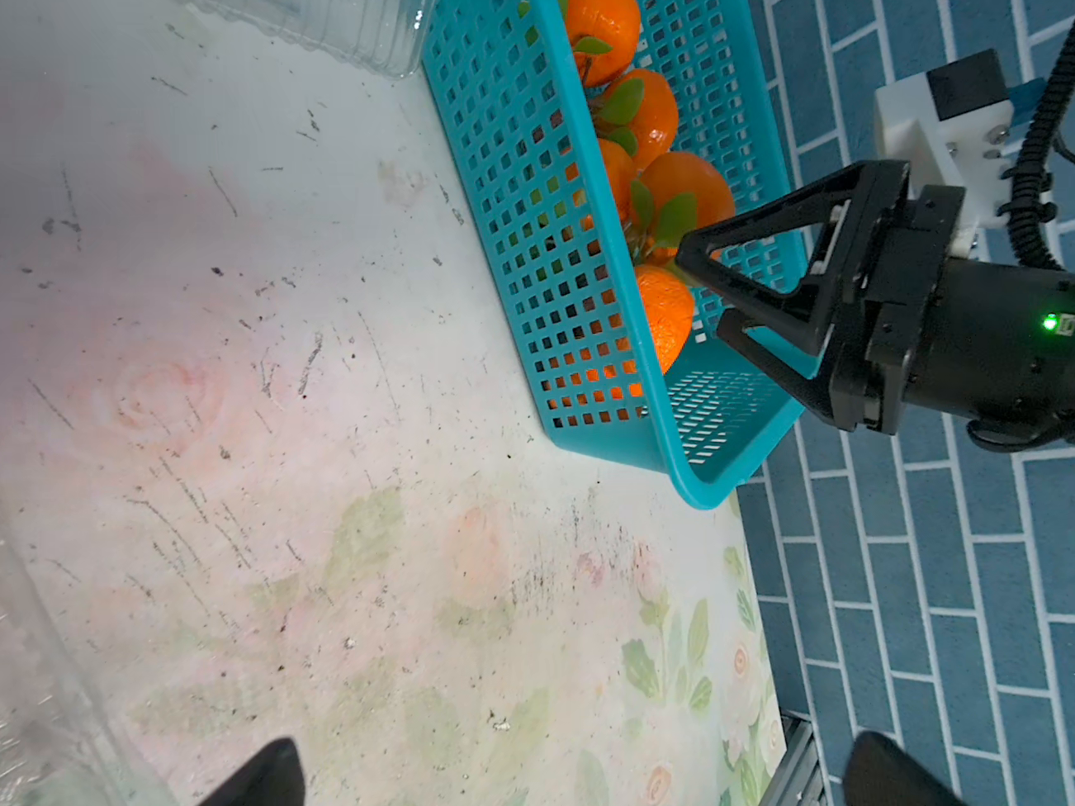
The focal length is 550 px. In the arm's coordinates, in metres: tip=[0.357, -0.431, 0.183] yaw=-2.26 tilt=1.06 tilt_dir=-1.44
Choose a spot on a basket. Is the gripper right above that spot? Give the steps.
Basket: pixel (513, 154)
Going straight down, the gripper lands at: (220, 646)
Gap right in the image ≈ 0.079 m
Gap up in the image ≈ 0.204 m
Image right, in the arm's axes = (cos(yaw), sin(yaw)) = (cos(-2.26), sin(-2.26)) = (-0.636, -0.772)
Image up, in the arm's axes = (-sin(yaw), cos(yaw)) = (0.772, -0.636)
Move = gap right × image right + gap up × image up = 0.079 × (-0.636, -0.772) + 0.204 × (0.772, -0.636) = (0.107, -0.191) m
Target = tip + move = (0.357, -0.431) + (0.107, -0.191) = (0.464, -0.622) m
Length of the move = √(0.107² + (-0.191)²) = 0.219 m
Lined up (within 0.02 m)? 0.219 ≥ 0.02, so no
